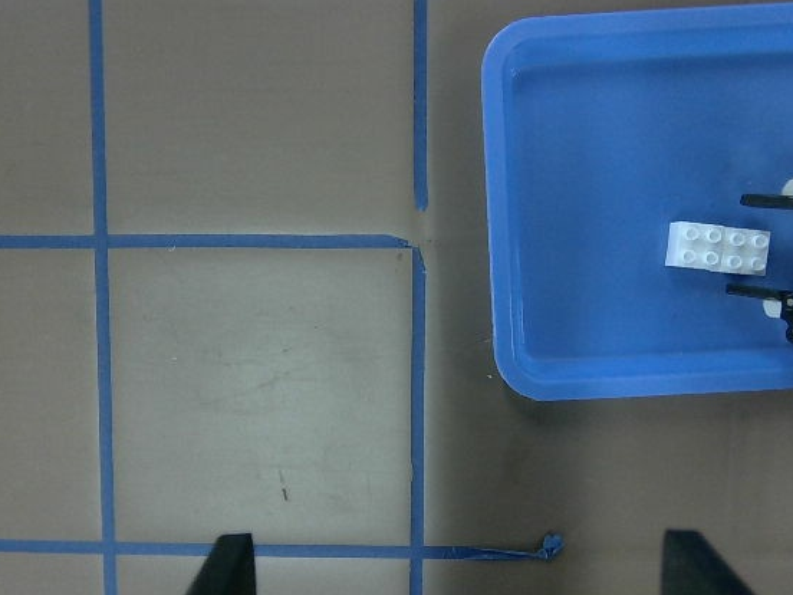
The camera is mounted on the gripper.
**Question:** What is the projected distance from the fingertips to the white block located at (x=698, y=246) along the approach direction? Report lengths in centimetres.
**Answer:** roughly 32.2 centimetres

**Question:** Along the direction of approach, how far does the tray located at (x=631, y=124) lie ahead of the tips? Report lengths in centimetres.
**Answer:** roughly 34.4 centimetres

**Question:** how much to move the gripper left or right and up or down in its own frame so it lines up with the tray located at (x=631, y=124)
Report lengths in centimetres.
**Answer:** right 15.0 centimetres, then up 15.1 centimetres

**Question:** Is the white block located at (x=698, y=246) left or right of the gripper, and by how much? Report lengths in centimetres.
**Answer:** right 19.4 centimetres

